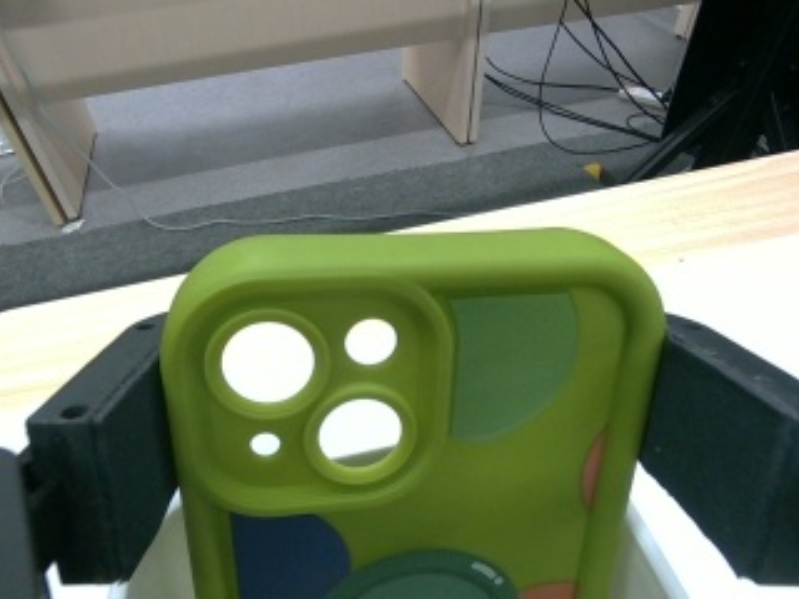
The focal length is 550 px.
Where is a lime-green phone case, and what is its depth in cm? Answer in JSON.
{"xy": [405, 373], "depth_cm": 7.5}
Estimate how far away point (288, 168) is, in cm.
165.4
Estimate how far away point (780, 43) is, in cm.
106.4
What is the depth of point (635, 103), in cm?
174.5
